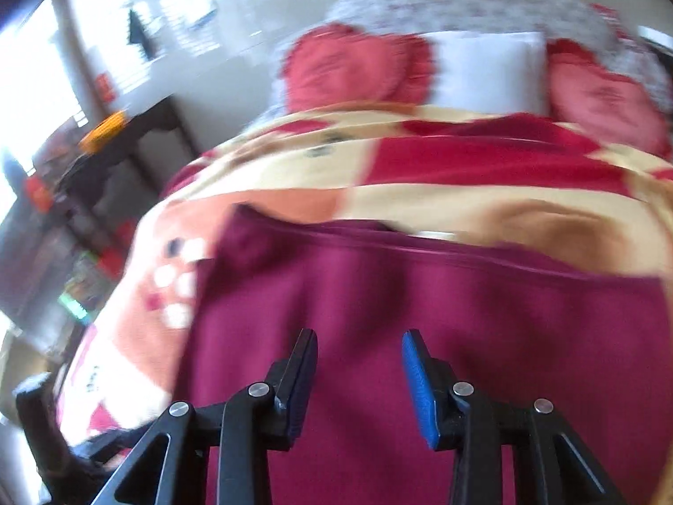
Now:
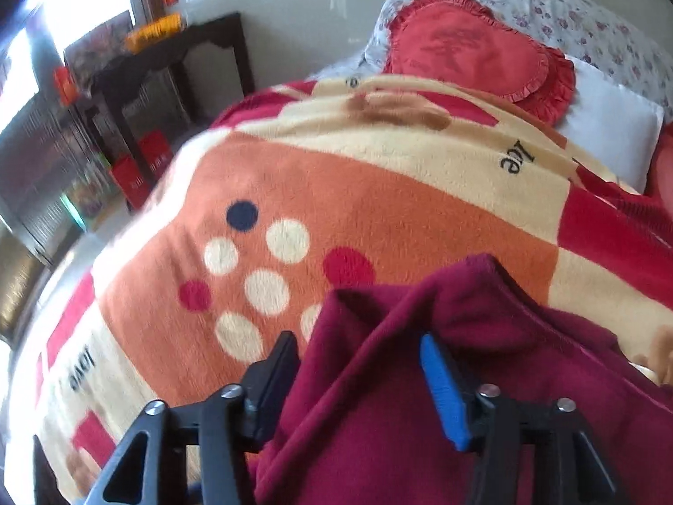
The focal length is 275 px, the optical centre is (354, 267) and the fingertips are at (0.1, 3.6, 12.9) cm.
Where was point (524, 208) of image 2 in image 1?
[327, 174]
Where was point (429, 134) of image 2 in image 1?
[270, 157]
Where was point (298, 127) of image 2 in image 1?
[203, 184]
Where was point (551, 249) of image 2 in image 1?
[340, 190]
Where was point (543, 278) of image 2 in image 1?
[332, 210]
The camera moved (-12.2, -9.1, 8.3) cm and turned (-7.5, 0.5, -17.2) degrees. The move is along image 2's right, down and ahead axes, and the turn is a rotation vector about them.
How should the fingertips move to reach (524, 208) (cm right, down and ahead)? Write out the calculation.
Match in image 1: (327, 174)
Lens distortion: too large to triangulate
Depth by eye ~ 17.3 cm
Right of the camera ~ 12.7 cm
Down from the camera ~ -4.4 cm
From the fingertips = (right, down, depth) - fingertips = (12.7, -4.4, 17.3) - (0.1, 3.6, 12.9) = (12.6, -8.0, 4.4) cm
Between the fingers? no
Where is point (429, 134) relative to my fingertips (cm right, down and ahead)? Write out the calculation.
Match in image 1: (270, 157)
Lens distortion: too large to triangulate
Depth by eye ~ 20.6 cm
Right of the camera ~ 6.3 cm
Down from the camera ~ -11.2 cm
From the fingertips = (right, down, depth) - fingertips = (6.3, -11.2, 20.6) - (0.1, 3.6, 12.9) = (6.2, -14.8, 7.7) cm
Between the fingers? no
